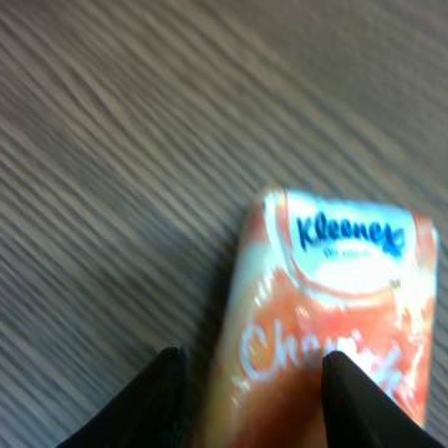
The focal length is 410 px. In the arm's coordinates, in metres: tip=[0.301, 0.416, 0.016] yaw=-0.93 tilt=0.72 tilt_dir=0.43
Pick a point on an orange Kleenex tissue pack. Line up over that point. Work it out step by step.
Orange Kleenex tissue pack: at (342, 293)
Where the gripper would land: (257, 370)
Error right in the image ~ 0.020 m
Error up in the image ~ 0.018 m
Image right, in the arm's axes = (cos(yaw), sin(yaw)) = (cos(-0.93), sin(-0.93)) = (0.598, -0.802)
Image up, in the arm's axes = (-sin(yaw), cos(yaw)) = (0.802, 0.598)
Move = error right * image right + error up * image up = 0.020 * (0.598, -0.802) + 0.018 * (0.802, 0.598) = (0.026, -0.005) m
Target = tip + move = (0.301, 0.416) + (0.026, -0.005) = (0.327, 0.411) m
Length of the move = sqrt(0.026**2 + (-0.005)**2) = 0.026 m
Lined up before moving (within 0.02 m)? 0.026 >= 0.02, so no
